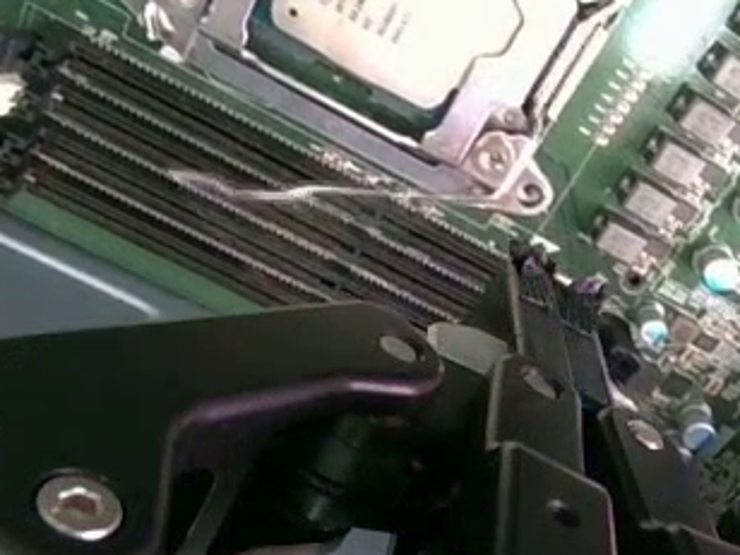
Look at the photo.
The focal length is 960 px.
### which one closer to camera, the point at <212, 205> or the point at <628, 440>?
The point at <628, 440>.

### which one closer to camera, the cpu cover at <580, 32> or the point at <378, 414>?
The point at <378, 414>.

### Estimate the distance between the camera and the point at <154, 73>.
~207 millimeters.

